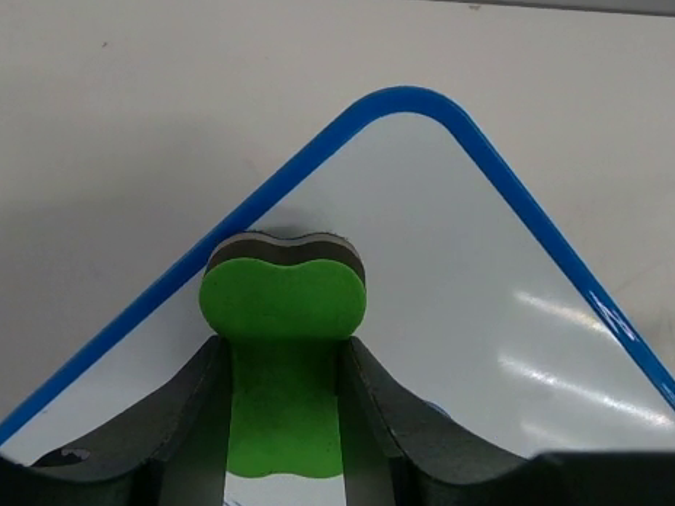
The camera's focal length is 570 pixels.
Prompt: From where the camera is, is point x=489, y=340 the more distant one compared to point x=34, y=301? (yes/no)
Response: No.

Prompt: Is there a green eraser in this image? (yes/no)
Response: Yes.

